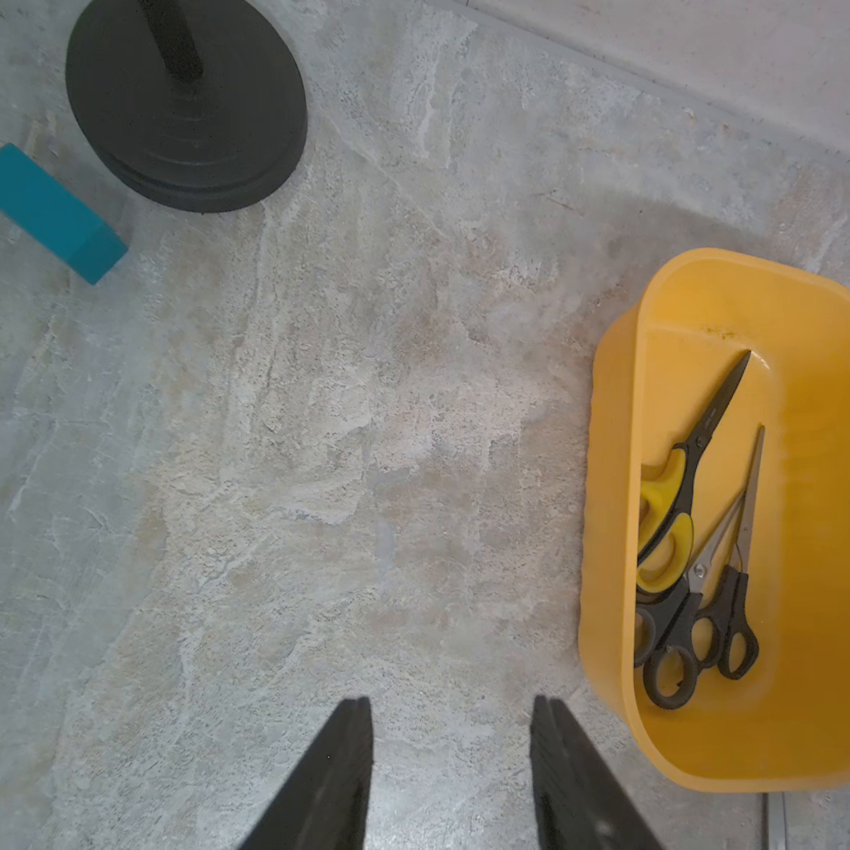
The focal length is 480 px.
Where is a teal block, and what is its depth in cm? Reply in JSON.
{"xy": [8, 178], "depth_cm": 20.4}
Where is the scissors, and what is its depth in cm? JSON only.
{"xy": [665, 491], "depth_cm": 27.5}
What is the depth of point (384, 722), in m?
0.240
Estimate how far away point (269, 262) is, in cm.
24.8
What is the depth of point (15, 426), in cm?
21.5
